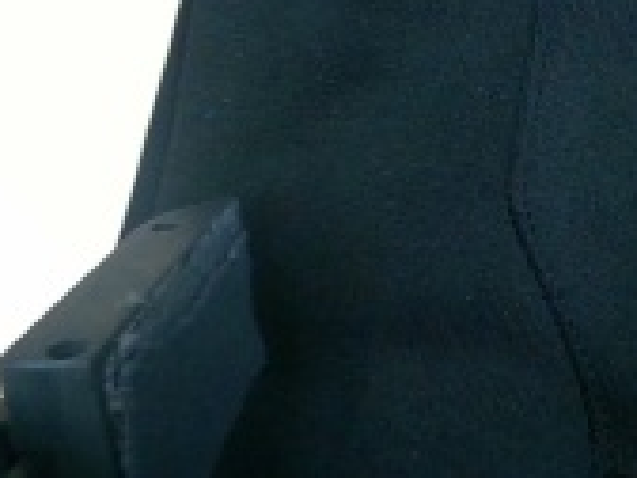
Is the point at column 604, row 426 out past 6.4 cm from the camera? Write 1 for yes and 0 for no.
1
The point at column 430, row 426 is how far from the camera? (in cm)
Estimated at 9.1 cm.
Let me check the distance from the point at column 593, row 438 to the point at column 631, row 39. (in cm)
Somewhere around 4.9 cm.
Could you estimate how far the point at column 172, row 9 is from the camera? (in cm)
Maybe 12.9 cm.
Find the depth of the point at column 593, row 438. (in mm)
The depth is 90 mm.
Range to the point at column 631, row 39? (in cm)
9.7 cm.
